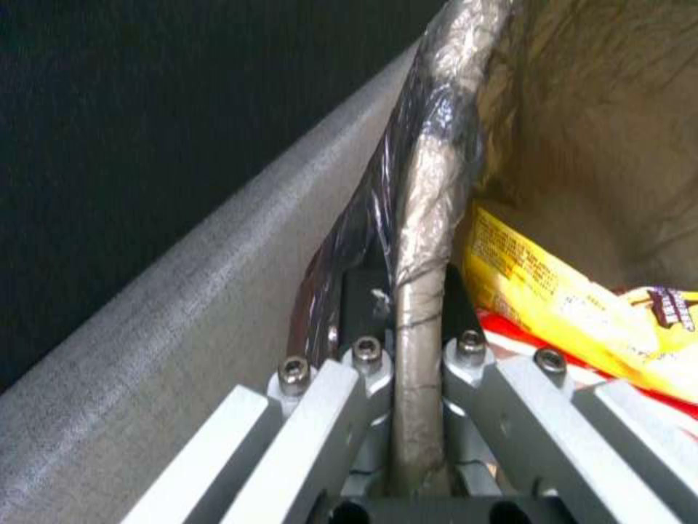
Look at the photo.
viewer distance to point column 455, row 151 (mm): 100
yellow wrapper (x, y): column 574, row 306
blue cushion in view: NO
